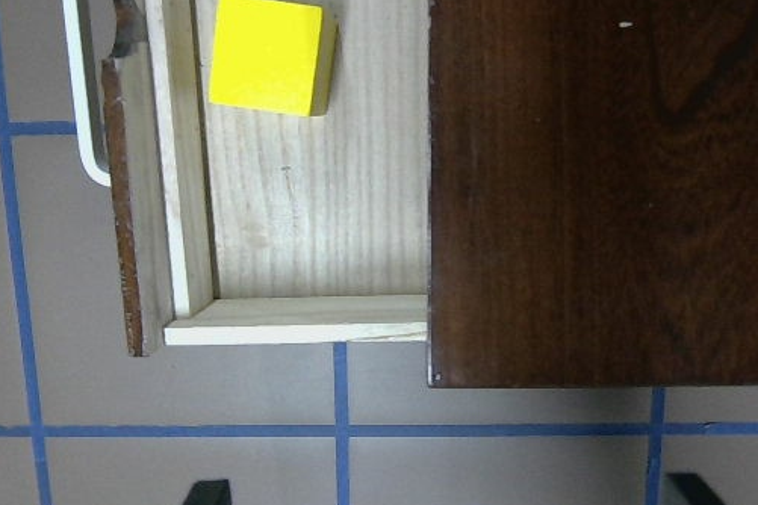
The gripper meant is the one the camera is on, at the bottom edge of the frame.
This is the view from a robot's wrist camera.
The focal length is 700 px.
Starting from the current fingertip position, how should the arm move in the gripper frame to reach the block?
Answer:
6.6 centimetres left, 12.5 centimetres up and 17.8 centimetres forward in the hand's frame.
